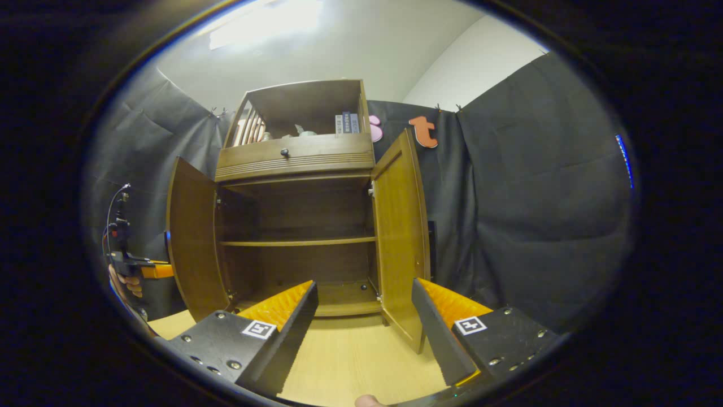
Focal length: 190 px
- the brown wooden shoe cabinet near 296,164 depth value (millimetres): 539
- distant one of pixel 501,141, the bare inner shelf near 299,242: pixel 501,141
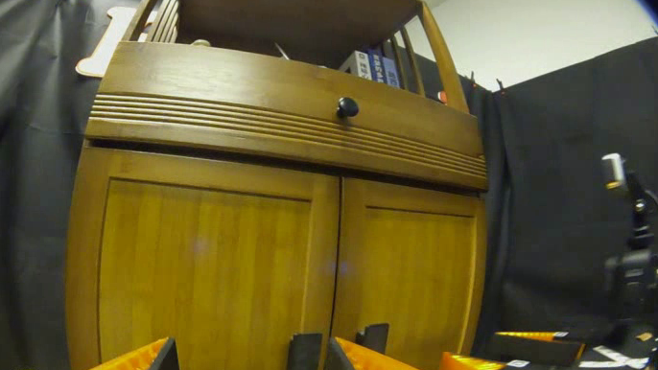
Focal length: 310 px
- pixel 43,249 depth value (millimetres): 435
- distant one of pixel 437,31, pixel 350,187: pixel 437,31
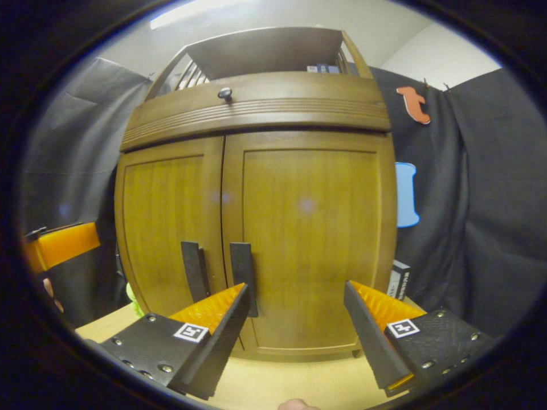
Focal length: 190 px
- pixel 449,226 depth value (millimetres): 542
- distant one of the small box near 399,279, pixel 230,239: small box near 399,279
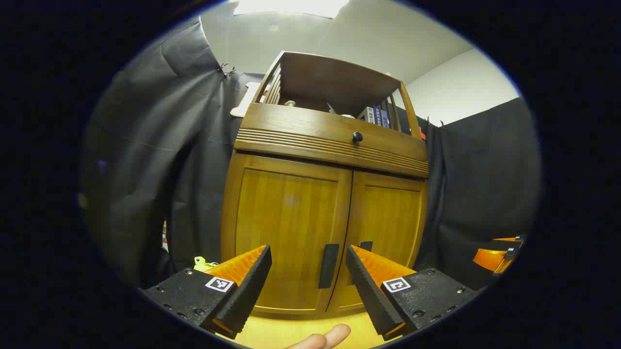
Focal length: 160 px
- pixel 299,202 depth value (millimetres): 314
